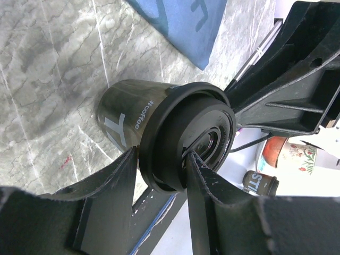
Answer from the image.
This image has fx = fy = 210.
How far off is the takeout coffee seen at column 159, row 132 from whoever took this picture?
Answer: 5.1 inches.
